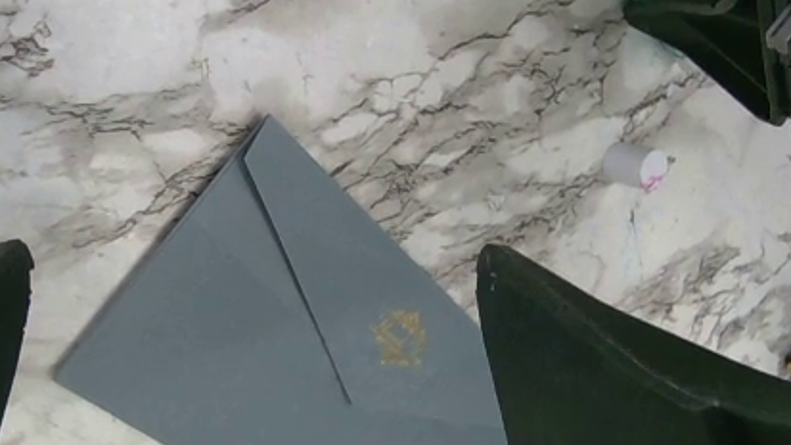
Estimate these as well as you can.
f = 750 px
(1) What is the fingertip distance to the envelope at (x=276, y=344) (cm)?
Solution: 13.7
